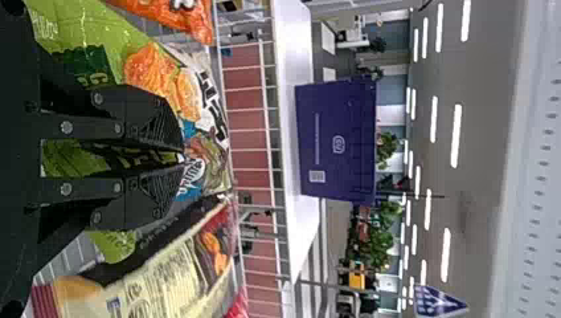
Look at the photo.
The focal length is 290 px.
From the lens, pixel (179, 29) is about 289 millimetres away.
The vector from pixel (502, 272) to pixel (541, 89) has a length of 204 millimetres.
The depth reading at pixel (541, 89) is 277 millimetres.
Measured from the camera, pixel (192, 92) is 275 millimetres away.
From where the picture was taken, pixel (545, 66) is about 272 millimetres away.
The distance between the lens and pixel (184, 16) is 281 millimetres.
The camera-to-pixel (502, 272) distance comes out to 325 millimetres.
